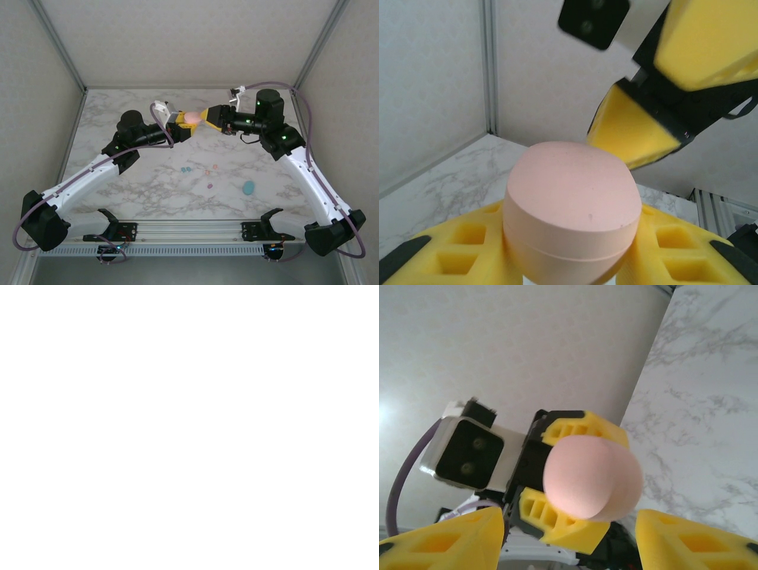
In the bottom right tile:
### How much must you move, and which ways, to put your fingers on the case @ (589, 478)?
Right by 8 mm, up by 8 mm and forward by 14 mm

